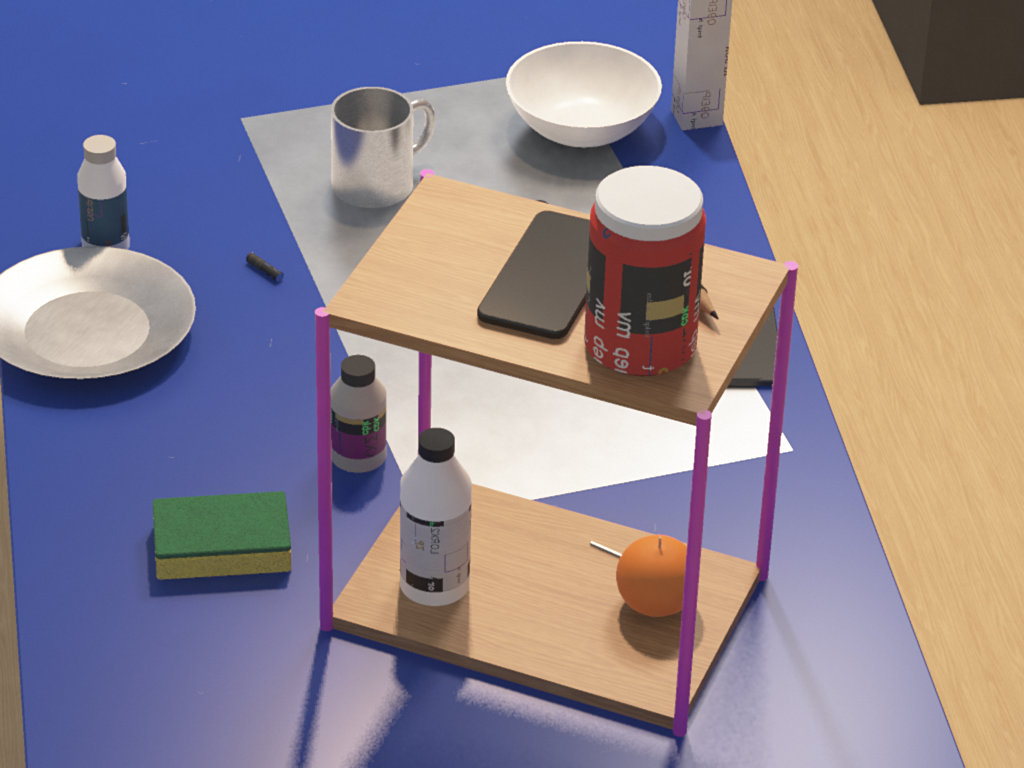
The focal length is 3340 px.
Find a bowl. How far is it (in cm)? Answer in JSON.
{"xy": [583, 92], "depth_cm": 341.9}
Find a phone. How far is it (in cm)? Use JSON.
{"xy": [542, 278], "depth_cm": 261.5}
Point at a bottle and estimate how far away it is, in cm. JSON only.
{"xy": [358, 416], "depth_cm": 291.2}
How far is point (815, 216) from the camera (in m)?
4.649
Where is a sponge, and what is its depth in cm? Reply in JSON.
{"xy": [221, 535], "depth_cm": 283.6}
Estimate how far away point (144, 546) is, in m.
2.867
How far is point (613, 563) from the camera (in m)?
2.844
